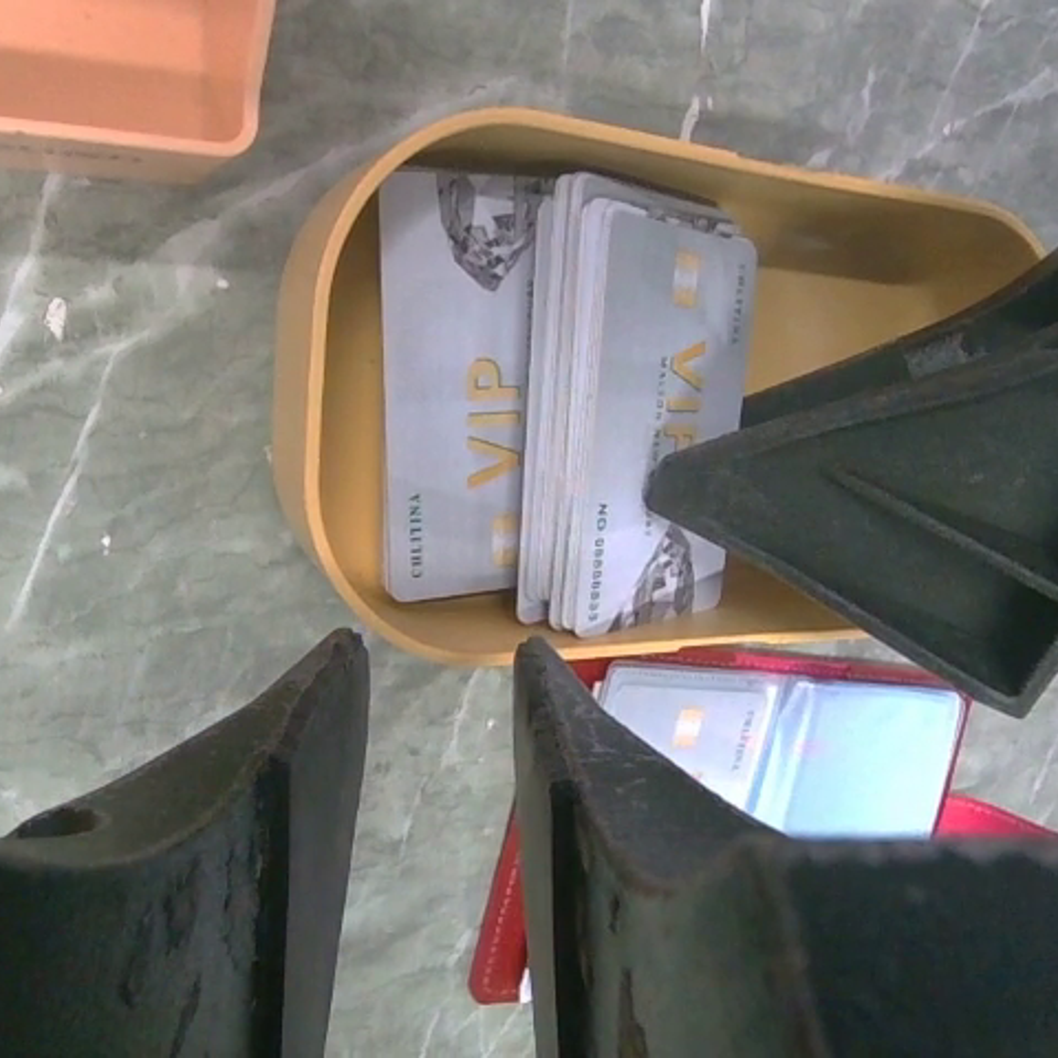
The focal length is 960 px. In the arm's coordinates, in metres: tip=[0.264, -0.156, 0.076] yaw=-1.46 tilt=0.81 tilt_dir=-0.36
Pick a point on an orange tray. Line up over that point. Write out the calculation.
Orange tray: at (69, 87)
Going straight down, the gripper lands at: (348, 581)
Gap right in the picture ≈ -0.045 m
Gap up in the picture ≈ 0.093 m
Picture right, in the arm's axes = (cos(yaw), sin(yaw)) = (cos(-1.46), sin(-1.46)) = (0.111, -0.994)
Picture up, in the arm's axes = (-sin(yaw), cos(yaw)) = (0.994, 0.111)
Move = gap right × picture right + gap up × picture up = -0.045 × (0.111, -0.994) + 0.093 × (0.994, 0.111) = (0.087, 0.055) m
Target = tip + move = (0.264, -0.156) + (0.087, 0.055) = (0.351, -0.101) m
Length of the move = √(0.087² + 0.055²) = 0.103 m
Lined up before the move (within 0.02 m)? 0.103 ≥ 0.02, so no
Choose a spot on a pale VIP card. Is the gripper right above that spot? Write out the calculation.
Pale VIP card: at (457, 219)
Going straight down, the gripper lands at: (348, 581)
Gap right in the picture ≈ 0.022 m
Gap up in the picture ≈ 0.071 m
Picture right, in the arm's axes = (cos(yaw), sin(yaw)) = (cos(-1.46), sin(-1.46)) = (0.111, -0.994)
Picture up, in the arm's axes = (-sin(yaw), cos(yaw)) = (0.994, 0.111)
Move = gap right × picture right + gap up × picture up = 0.022 × (0.111, -0.994) + 0.071 × (0.994, 0.111) = (0.073, -0.014) m
Target = tip + move = (0.264, -0.156) + (0.073, -0.014) = (0.337, -0.170) m
Length of the move = √(0.073² + (-0.014)²) = 0.074 m
Lined up (within 0.02 m)? 0.074 ≥ 0.02, so no
